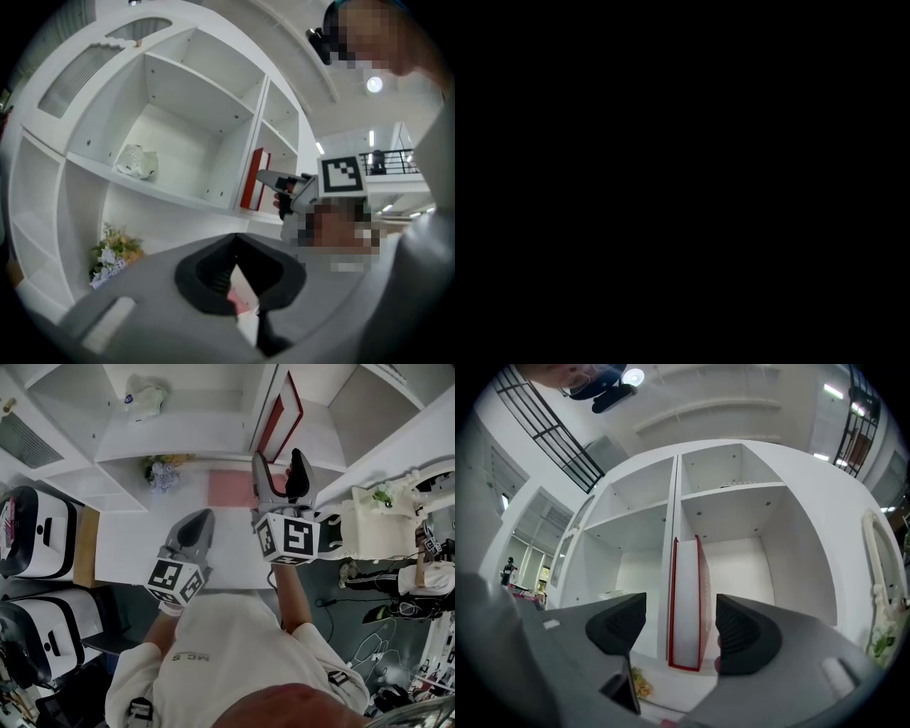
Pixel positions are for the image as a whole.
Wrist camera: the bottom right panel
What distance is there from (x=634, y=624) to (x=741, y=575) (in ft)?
1.199

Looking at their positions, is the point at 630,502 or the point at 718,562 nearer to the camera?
the point at 718,562

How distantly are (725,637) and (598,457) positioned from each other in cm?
315.4

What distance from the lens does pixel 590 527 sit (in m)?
0.341

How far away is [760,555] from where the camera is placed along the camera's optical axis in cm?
33.7

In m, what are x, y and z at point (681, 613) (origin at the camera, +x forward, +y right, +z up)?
(0.106, 0.000, -0.077)

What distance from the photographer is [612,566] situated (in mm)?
472

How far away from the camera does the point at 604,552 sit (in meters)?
0.435

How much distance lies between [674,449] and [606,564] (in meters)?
1.437

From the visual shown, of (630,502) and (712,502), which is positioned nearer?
(712,502)

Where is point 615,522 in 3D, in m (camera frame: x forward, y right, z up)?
(0.315, -0.214, 0.068)

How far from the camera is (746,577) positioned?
12.84 inches

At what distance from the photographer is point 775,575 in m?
0.268

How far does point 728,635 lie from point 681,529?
0.181m

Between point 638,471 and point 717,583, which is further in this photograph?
point 638,471

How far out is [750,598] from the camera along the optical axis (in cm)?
29.4

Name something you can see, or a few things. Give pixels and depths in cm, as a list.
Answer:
- book [686,606]: 10.7 cm

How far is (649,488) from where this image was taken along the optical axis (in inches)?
20.92
